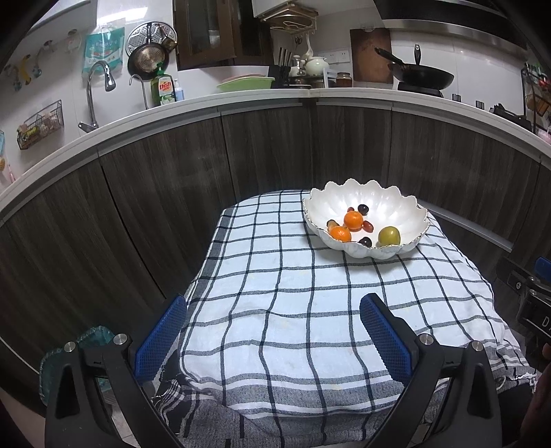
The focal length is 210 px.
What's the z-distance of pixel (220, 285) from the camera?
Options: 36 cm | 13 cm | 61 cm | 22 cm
36 cm
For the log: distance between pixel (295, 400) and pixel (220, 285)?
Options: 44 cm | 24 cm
24 cm
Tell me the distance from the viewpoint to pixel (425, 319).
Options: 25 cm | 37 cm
25 cm
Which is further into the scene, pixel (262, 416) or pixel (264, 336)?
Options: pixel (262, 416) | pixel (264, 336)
pixel (264, 336)
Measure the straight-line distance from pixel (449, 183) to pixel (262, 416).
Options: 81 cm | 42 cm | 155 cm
81 cm
